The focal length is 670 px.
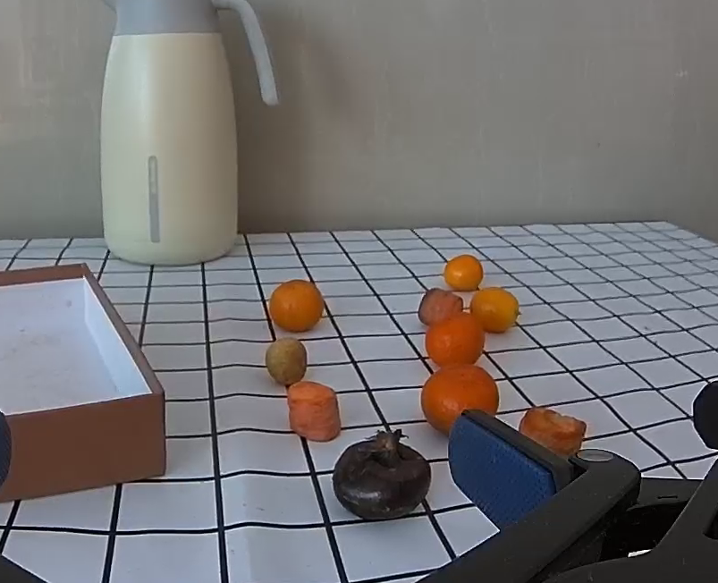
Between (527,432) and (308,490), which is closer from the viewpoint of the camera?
(308,490)

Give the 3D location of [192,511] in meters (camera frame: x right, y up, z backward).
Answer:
(-0.072, -0.100, -0.284)

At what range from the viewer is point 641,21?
78.9 centimetres

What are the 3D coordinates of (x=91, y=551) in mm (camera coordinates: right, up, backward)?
(-107, -110, -248)

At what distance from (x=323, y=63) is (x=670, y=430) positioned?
0.533 m

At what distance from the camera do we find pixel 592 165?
0.833m

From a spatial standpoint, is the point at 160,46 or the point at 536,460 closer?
the point at 536,460

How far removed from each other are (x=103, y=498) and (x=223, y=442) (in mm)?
74

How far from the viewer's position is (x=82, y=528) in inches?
10.28

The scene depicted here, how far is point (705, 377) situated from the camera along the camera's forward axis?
16.87 inches

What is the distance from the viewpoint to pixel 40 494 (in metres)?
0.275

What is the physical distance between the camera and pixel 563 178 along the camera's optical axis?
2.717 ft

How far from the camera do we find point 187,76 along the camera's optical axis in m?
0.560

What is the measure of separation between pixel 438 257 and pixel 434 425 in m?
0.340

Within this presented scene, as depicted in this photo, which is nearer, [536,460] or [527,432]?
[536,460]

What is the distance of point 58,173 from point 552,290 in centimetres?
53.1

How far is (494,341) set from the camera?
486 millimetres

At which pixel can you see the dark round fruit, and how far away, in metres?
(381, 477), 0.286 metres

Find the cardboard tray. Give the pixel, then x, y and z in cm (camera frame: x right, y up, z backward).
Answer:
[90, 445], at (-11.8, -7.1, -27.9)
